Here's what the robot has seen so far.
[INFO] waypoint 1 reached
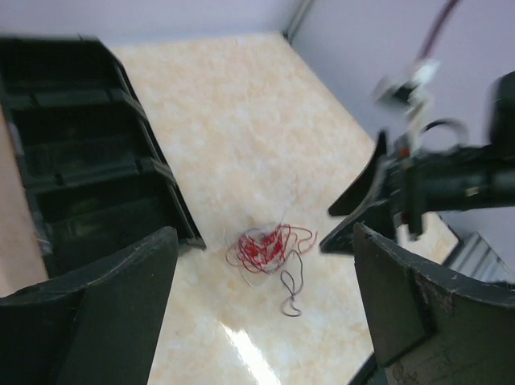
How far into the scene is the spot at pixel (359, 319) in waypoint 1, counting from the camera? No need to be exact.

Depth: 20 inches.

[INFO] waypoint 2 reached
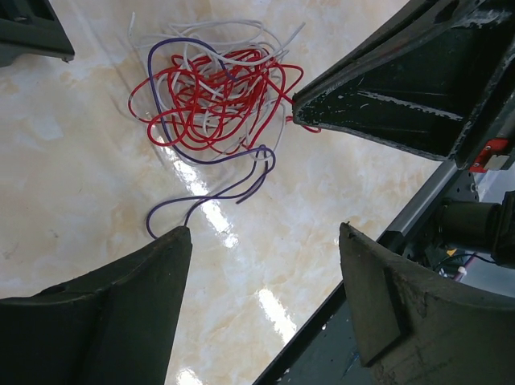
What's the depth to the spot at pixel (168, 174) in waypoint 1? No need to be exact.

It's 17 inches away.

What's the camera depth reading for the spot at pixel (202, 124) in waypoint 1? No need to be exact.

Approximately 23 inches.

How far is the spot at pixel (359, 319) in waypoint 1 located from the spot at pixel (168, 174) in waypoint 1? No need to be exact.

Close to 15 inches.

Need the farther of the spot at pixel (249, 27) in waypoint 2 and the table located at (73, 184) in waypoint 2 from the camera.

The more distant is the spot at pixel (249, 27) in waypoint 2.

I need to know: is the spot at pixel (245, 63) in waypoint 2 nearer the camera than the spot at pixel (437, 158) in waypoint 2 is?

Nope.

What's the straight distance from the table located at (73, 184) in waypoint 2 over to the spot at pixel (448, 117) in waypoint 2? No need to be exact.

Estimated: 8 inches.

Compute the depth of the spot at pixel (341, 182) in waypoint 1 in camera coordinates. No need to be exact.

Roughly 26 inches from the viewpoint.

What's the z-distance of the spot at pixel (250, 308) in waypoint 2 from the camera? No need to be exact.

Estimated at 10 inches.

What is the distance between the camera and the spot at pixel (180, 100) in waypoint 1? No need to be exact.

Estimated at 23 inches.

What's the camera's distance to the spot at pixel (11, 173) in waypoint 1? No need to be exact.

It's 16 inches away.

